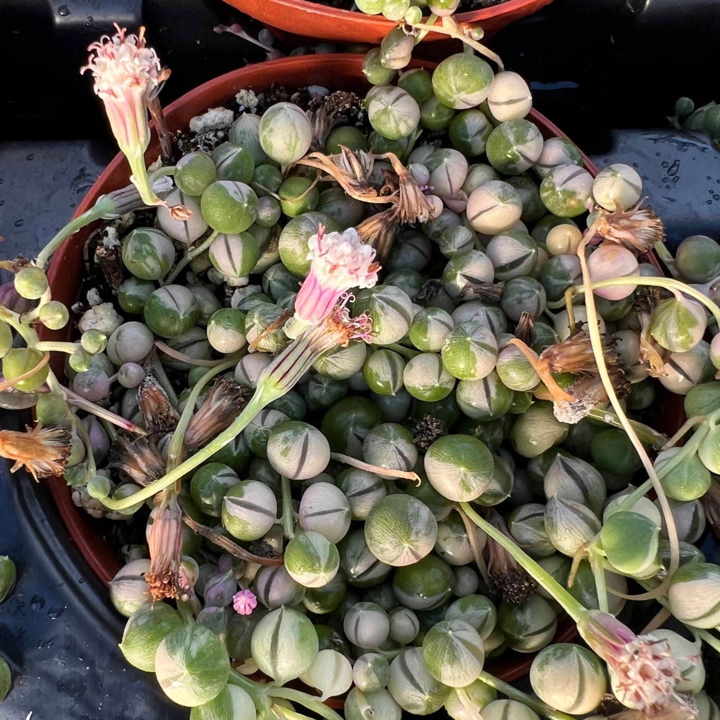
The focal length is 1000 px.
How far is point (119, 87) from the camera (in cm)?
15.4
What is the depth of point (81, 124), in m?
0.23
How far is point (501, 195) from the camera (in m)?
0.18
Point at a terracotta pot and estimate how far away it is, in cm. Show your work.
Location: (119, 176)
Edge pixels: (106, 582), (244, 68)
Apparent span = √((244 - 106)² + (582 - 68)²) = 532 px
Real span ≈ 9.8 cm
Distance = focal length · real span / apparent span = 1000 · 9.8 / 532 = 18.4 cm
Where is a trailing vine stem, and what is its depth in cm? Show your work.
Location: (617, 404)
Edge pixels: (588, 229), (666, 589)
Apparent span = √((666 - 588)² + (589 - 229)²) = 368 px
Real span ≈ 5.9 cm
Distance = focal length · real span / apparent span = 1000 · 5.9 / 368 = 16.0 cm
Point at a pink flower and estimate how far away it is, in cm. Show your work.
Location: (129, 98)
Edge pixels: (116, 24), (149, 205)
Apparent span = √((149 - 116)² + (205 - 24)²) = 184 px
Real span ≈ 2.9 cm
Distance = focal length · real span / apparent span = 1000 · 2.9 / 184 = 15.8 cm
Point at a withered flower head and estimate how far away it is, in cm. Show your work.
Location: (165, 549)
Edge pixels: (162, 598), (171, 495)
Apparent span = √((171 - 162)² + (598 - 495)²) = 103 px
Real span ≈ 1.6 cm
Distance = focal length · real span / apparent span = 1000 · 1.6 / 103 = 15.5 cm
